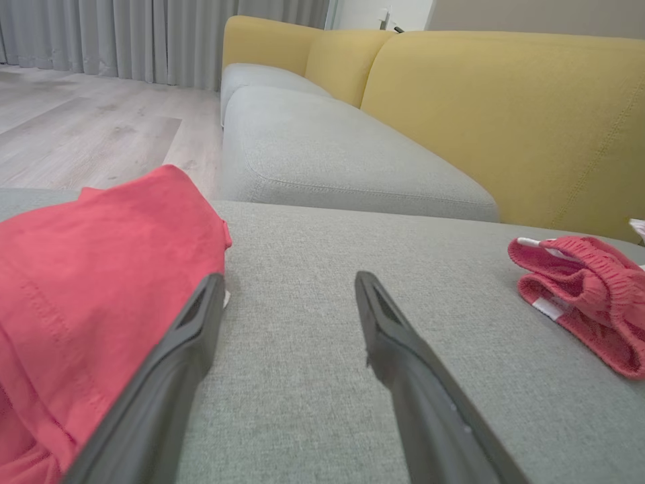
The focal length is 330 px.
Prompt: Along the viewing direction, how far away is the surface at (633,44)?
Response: About 0.617 m.

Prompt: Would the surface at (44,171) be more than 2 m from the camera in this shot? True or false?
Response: False.

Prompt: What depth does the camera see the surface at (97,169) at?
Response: About 1.189 m.

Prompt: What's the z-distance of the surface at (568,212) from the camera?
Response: About 0.689 m.

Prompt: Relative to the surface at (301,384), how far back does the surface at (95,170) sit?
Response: About 1.003 m.

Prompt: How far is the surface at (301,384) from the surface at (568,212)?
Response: About 0.729 m.

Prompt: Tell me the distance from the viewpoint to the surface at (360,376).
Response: About 0.184 m.

